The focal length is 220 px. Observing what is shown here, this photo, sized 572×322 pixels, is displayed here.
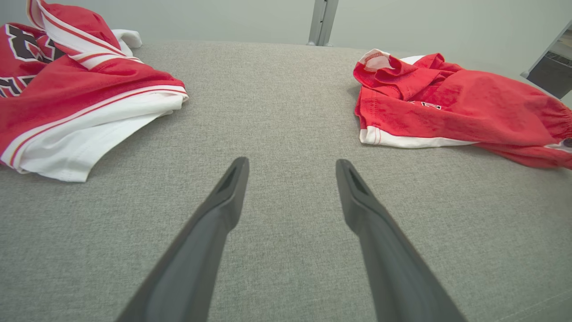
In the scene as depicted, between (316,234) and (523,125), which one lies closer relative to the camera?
(316,234)

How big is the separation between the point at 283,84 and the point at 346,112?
96mm

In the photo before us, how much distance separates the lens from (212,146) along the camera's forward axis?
0.709 feet

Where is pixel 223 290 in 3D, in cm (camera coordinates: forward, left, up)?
(14.9, 4.3, -9.5)

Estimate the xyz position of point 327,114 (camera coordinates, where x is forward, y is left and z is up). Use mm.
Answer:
(267, -52, 49)

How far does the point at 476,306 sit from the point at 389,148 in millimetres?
156

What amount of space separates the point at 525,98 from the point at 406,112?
0.543 ft

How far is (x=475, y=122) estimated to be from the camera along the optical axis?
0.232 m

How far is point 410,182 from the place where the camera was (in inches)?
8.61

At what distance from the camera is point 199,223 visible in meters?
0.069

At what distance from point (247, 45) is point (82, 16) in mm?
234

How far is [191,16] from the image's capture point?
0.660 metres

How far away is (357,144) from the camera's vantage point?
0.789 feet

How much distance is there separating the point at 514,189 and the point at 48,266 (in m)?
0.434

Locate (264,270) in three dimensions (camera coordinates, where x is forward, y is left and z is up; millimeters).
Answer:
(160, 15, -85)

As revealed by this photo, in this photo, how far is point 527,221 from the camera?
0.214 metres

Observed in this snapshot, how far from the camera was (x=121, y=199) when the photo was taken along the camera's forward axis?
0.570 feet

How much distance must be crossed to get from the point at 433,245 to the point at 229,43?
42.8 centimetres

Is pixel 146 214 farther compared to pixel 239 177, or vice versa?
pixel 146 214

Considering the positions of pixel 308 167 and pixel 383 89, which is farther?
pixel 383 89

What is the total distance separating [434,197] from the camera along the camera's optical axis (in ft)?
0.697

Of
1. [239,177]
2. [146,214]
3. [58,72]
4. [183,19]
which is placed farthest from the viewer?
[183,19]

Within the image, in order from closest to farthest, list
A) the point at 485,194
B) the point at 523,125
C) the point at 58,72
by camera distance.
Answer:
the point at 58,72 < the point at 485,194 < the point at 523,125
